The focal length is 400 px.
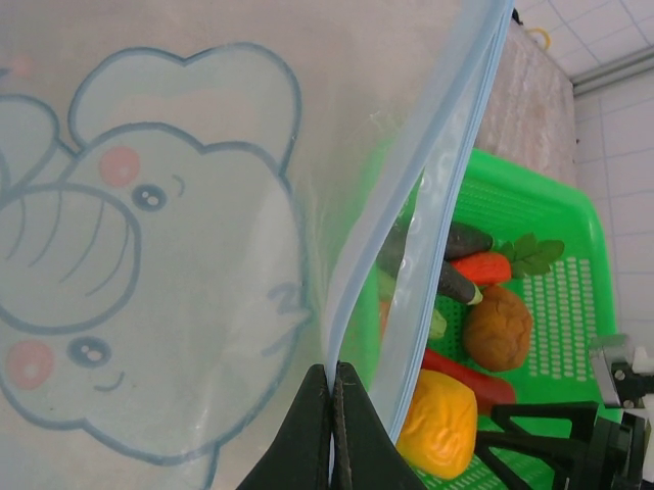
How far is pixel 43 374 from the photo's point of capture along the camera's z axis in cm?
19.5

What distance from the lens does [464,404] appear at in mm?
287

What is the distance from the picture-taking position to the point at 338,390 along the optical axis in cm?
7.8

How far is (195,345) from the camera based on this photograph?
0.804 feet

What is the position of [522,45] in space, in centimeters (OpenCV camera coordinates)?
(29.7, -30.4, 59.7)

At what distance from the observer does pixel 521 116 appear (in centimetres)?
56.7

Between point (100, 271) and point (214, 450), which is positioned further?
point (214, 450)

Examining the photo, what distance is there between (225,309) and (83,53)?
0.168 m

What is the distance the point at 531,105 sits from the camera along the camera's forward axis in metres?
0.595

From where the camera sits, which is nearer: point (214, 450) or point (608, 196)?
point (214, 450)

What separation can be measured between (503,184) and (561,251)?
0.457ft

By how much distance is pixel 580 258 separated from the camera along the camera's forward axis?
44.0cm

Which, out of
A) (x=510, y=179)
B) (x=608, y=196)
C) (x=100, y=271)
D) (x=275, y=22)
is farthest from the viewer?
(x=608, y=196)

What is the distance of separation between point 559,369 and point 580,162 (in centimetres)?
48.8

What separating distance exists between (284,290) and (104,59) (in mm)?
178

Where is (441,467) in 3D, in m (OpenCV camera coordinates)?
(0.079, 0.150, 0.270)

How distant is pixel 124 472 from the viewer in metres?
0.213

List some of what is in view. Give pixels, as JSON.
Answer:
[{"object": "floppy clear zip-top bag", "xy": [153, 255]}, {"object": "pale blue zipper", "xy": [456, 204]}]
